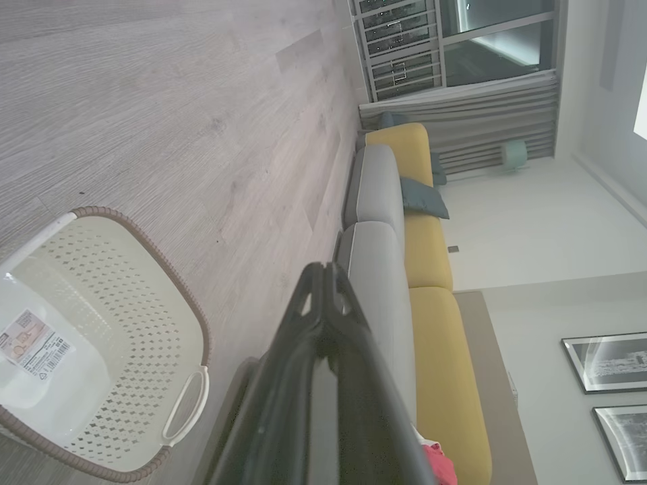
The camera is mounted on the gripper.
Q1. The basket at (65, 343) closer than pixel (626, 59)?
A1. Yes.

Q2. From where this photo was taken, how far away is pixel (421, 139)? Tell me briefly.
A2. Pixel (421, 139) sits about 3.10 m away.

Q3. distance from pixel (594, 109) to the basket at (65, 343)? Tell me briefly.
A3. Around 5.06 m, point to point.

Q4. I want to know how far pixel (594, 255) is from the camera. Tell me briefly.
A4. Maybe 2.66 m.

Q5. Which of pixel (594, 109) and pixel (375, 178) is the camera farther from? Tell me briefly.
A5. The more distant is pixel (594, 109).

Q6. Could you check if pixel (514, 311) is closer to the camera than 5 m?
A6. Yes.

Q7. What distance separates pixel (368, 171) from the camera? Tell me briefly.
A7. About 2.60 m from the camera.

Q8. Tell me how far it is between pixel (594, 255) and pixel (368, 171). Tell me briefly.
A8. Best guess: 2.05 m.

